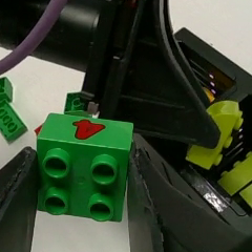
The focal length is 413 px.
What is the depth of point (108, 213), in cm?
14.2
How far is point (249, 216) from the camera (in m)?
0.291
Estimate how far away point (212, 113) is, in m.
0.303
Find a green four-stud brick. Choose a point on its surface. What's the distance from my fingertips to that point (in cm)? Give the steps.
Where the fingertips would meet: pixel (83, 158), depth ≈ 14.9 cm
Green four-stud brick: pixel (85, 169), depth ≈ 13.8 cm
Forward = object depth - fingertip depth = 13.8 - 14.9 = -1.1 cm
Right of the fingertips ≈ 0.1 cm
Down from the fingertips ≈ 0.3 cm
Distance = sqrt(forward^2 + right^2 + down^2) = sqrt((-1.1)^2 + 0.1^2 + 0.3^2) = 1.1 cm
